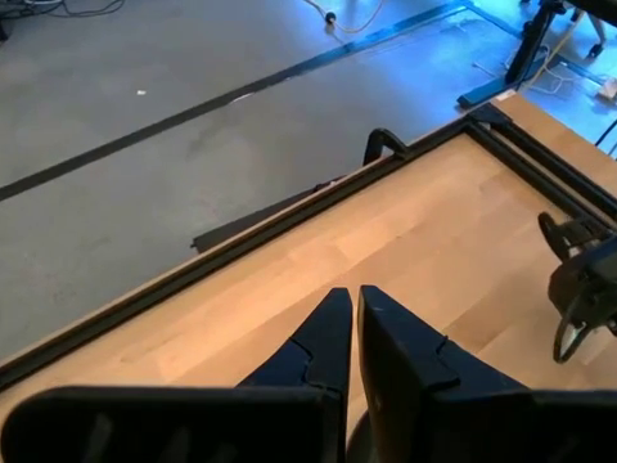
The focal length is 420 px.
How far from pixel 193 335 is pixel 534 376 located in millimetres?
430

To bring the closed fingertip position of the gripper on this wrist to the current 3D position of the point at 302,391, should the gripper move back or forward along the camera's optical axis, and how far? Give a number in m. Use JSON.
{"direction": "back", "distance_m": 0.072}

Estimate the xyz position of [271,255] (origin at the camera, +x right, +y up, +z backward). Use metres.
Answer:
(-0.052, -0.034, -0.594)

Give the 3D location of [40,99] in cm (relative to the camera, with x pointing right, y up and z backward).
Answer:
(-129.0, 63.4, -199.6)

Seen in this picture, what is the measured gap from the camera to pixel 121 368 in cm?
49.3

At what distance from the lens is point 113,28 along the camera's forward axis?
2.38 metres

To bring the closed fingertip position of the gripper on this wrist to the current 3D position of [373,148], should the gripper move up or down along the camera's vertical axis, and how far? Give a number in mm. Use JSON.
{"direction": "up", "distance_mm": 163}

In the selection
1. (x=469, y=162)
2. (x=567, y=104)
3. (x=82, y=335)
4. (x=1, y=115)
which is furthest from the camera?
(x=567, y=104)

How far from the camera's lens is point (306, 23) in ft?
8.49

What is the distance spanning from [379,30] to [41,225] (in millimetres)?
2179

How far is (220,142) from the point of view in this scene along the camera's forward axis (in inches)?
75.95

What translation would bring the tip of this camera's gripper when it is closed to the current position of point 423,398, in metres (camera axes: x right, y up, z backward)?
(0.005, -0.003, 0.053)

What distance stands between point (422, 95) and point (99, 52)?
69.31 inches

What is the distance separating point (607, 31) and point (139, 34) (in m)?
2.88

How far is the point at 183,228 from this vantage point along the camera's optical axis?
1.63 m

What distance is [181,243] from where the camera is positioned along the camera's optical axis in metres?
1.59

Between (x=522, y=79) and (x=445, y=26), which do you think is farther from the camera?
(x=445, y=26)

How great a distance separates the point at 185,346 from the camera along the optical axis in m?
0.51

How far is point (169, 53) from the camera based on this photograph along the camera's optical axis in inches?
90.15

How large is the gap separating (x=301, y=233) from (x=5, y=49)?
2.45 meters

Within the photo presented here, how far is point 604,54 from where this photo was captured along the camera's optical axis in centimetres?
256.0

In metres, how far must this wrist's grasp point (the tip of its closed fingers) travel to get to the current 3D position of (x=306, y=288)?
0.46

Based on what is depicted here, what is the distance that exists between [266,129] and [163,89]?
59.0 centimetres

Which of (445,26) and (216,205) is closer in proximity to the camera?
(216,205)

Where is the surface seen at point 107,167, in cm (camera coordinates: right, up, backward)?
(-86.2, 27.2, -178.1)

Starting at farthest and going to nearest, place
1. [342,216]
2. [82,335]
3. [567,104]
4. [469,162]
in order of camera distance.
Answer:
[567,104] > [469,162] > [342,216] > [82,335]

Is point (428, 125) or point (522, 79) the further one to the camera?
point (522, 79)
